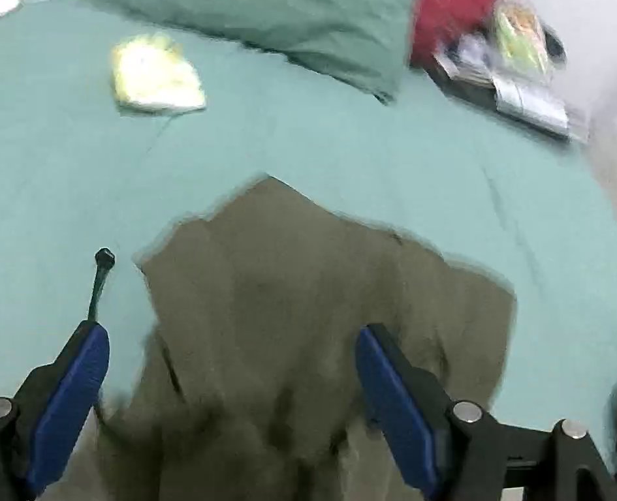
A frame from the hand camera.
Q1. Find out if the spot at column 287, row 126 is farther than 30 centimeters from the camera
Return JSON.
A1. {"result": true}

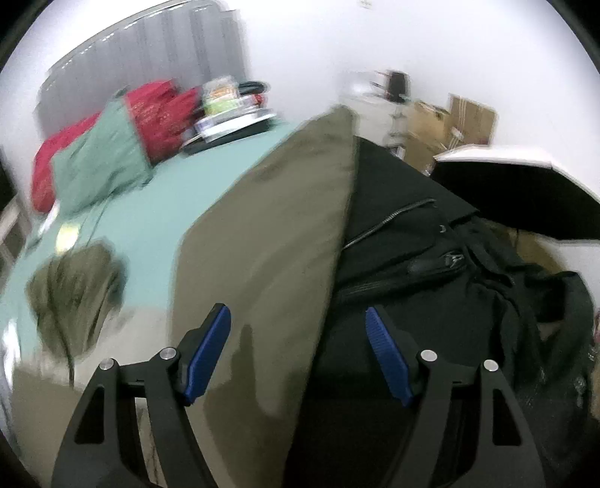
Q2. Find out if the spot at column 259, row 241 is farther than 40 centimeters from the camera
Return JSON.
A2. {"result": false}

